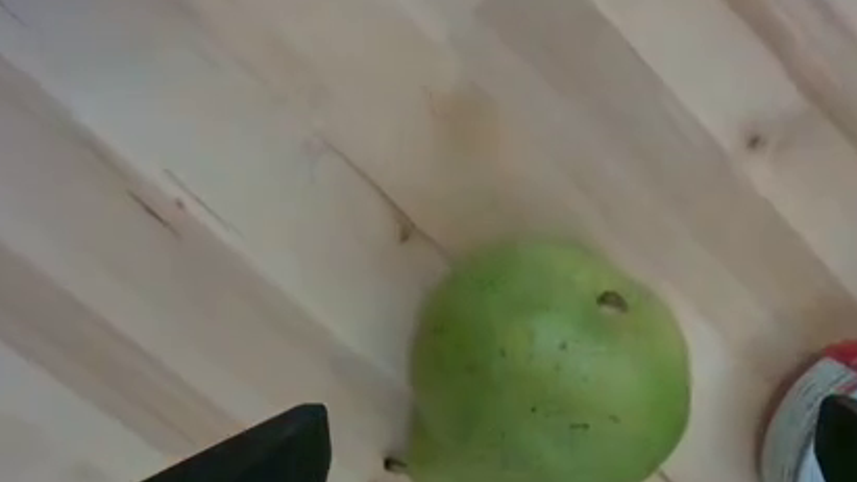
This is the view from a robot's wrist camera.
> The green pear at (547, 376), left or right of the fingertips, and how much in mm? Return JSON. Use signs: + is right.
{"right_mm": -5}
> How far must the end effector move forward until its tips are level with the green pear at (547, 376) in mm? Return JSON.
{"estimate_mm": 60}
